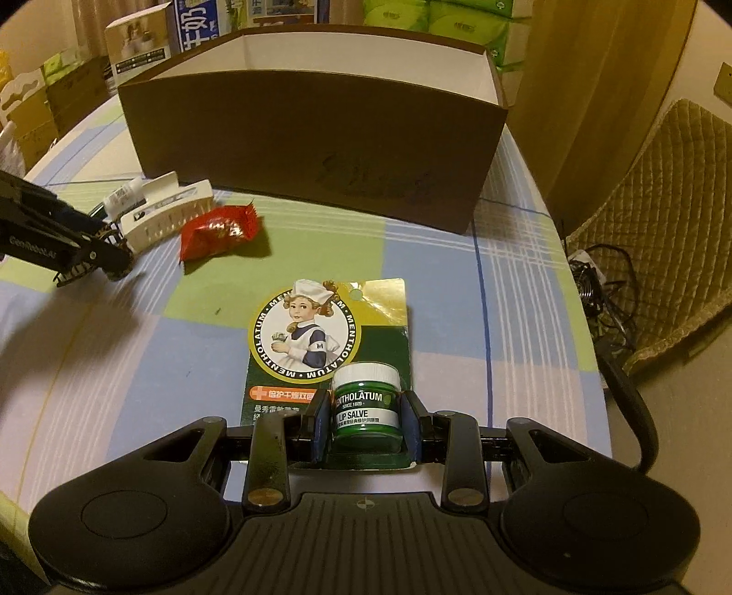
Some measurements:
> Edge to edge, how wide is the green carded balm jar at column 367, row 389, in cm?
2.6 cm
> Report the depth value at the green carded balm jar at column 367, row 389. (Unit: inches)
5.3 in
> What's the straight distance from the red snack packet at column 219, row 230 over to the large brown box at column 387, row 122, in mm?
141 mm
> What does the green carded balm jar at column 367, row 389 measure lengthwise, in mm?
37 mm
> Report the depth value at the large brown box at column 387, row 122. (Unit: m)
0.206 m
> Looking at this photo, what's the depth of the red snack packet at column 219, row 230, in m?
0.231 m
